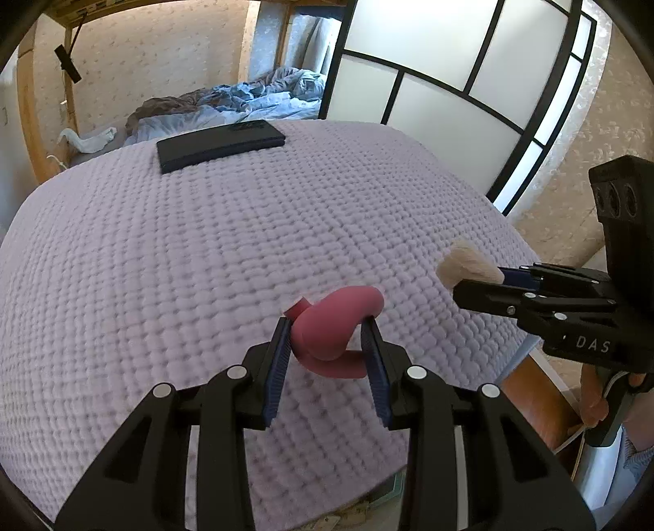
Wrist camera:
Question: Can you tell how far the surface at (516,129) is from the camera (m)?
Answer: 0.484

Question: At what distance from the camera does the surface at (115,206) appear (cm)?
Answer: 16.6

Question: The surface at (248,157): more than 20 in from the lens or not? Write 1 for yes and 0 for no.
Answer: 0

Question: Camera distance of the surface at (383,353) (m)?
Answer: 0.086

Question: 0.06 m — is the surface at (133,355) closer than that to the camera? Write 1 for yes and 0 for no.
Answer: 0

